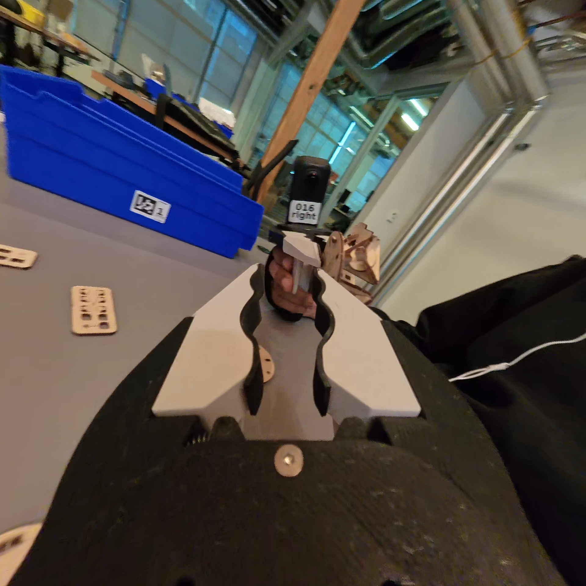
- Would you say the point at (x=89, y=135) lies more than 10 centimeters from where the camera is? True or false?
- True.
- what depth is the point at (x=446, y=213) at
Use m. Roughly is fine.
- 2.66 meters.
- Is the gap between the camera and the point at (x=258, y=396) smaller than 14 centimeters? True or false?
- True.
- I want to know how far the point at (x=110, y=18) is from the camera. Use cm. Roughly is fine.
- 429 centimeters.
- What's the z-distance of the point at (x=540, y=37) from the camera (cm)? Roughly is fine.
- 218 centimeters.
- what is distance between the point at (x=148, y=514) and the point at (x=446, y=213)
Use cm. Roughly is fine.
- 324 centimeters.
